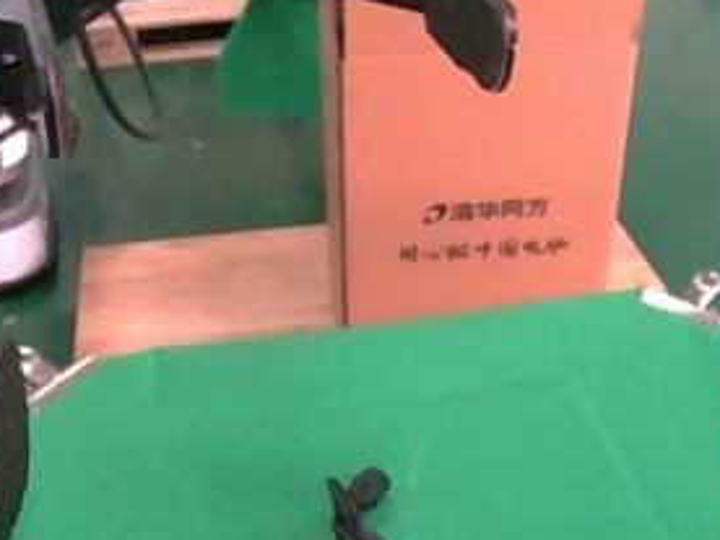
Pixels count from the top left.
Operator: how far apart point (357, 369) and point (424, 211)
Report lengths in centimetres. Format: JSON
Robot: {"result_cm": 15.6}
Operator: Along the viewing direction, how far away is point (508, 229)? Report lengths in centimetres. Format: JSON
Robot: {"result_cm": 102.3}
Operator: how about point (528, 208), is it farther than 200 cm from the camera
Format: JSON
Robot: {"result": false}
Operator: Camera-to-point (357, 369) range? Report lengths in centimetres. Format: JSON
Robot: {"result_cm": 94.6}
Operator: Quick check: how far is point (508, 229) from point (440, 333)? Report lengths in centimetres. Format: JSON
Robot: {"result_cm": 11.6}
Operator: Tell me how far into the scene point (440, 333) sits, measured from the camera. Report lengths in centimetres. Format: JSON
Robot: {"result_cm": 98.8}
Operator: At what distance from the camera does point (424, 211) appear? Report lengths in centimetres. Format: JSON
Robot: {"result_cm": 99.9}
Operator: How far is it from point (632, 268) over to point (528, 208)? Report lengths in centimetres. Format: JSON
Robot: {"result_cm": 14.8}
